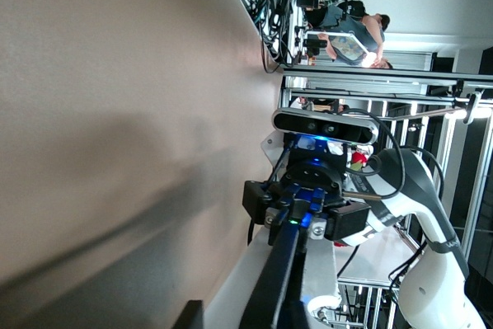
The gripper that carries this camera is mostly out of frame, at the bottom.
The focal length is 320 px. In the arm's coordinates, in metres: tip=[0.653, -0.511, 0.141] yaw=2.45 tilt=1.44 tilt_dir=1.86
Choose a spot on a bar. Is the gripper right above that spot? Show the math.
Bar: at (276, 276)
Going straight down, the gripper lands at: (6, 286)
Gap right in the picture ≈ 0.021 m
Gap up in the picture ≈ 0.009 m
Picture right, in the arm's axes = (cos(yaw), sin(yaw)) = (cos(2.45), sin(2.45)) = (-0.770, 0.638)
Picture up, in the arm's axes = (-sin(yaw), cos(yaw)) = (-0.638, -0.770)
Move = gap right · picture right + gap up · picture up = 0.021 · (-0.770, 0.638) + 0.009 · (-0.638, -0.770) = (-0.022, 0.006) m
Goal = tip + move = (0.653, -0.511) + (-0.022, 0.006) = (0.631, -0.505) m
Distance to move = √((-0.022)² + 0.006²) = 0.023 m
Lined up (within 0.02 m)? 0.023 ≥ 0.02, so no
